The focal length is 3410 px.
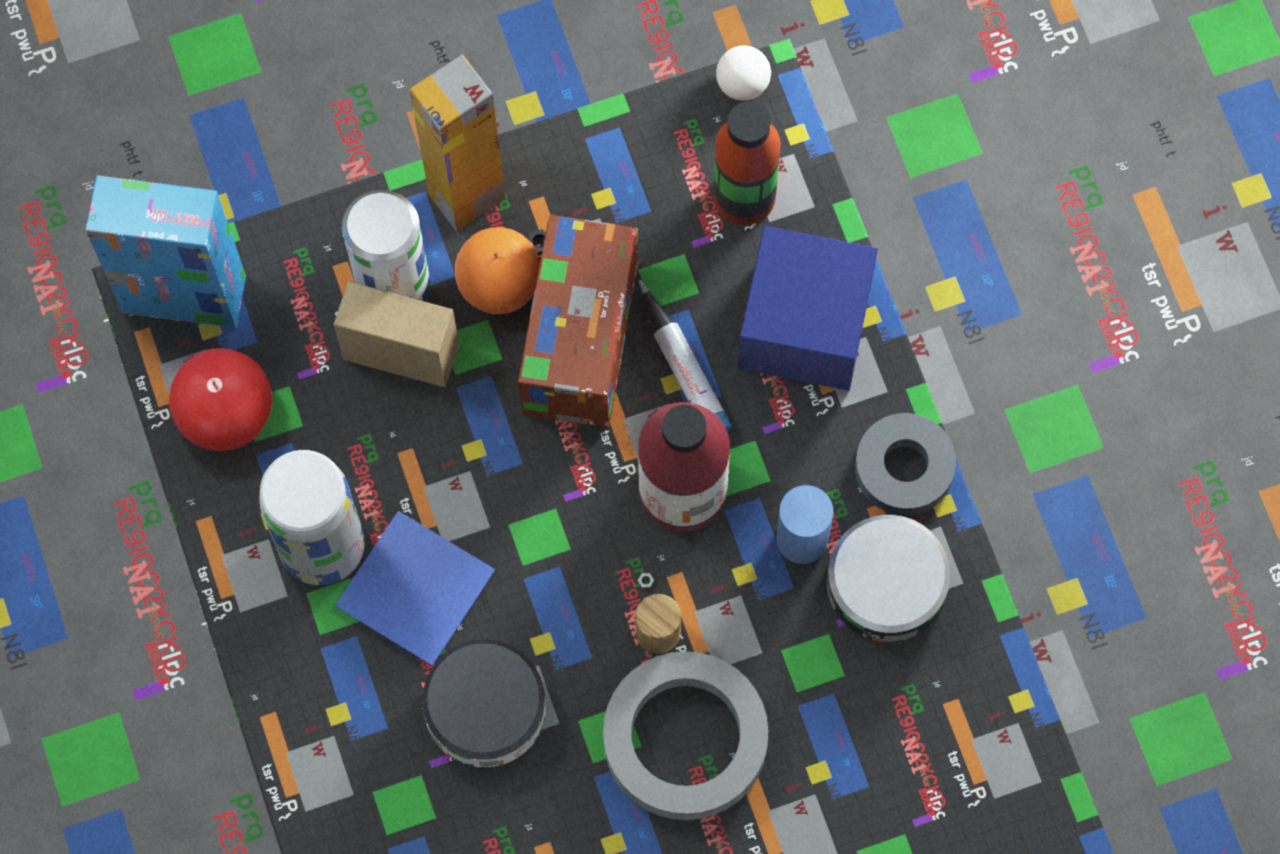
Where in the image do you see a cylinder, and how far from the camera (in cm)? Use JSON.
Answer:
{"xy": [658, 624], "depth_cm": 235.5}

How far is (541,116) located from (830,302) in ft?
3.451

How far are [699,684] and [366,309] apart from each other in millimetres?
352

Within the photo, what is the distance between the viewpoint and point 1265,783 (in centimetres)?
319.2

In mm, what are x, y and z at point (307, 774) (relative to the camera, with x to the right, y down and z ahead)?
(-232, 242, 2372)

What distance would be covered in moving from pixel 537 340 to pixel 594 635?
8.34 inches

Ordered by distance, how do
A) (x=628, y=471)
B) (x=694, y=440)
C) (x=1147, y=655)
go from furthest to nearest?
(x=1147, y=655)
(x=628, y=471)
(x=694, y=440)

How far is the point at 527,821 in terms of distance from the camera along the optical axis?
7.747 ft

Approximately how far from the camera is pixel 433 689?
2354 mm

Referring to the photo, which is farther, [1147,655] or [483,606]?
[1147,655]

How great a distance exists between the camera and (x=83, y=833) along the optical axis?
10.451 feet

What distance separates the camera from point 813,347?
2.387m

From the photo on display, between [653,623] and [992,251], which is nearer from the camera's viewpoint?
[653,623]

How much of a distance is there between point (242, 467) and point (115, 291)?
0.155m

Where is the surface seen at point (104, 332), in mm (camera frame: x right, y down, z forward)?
(-524, -93, 3334)

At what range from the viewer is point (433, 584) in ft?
7.907

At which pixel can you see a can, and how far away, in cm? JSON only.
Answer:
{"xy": [386, 245], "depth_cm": 234.6}

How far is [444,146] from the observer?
2.336m

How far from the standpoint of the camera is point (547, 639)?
2.400m
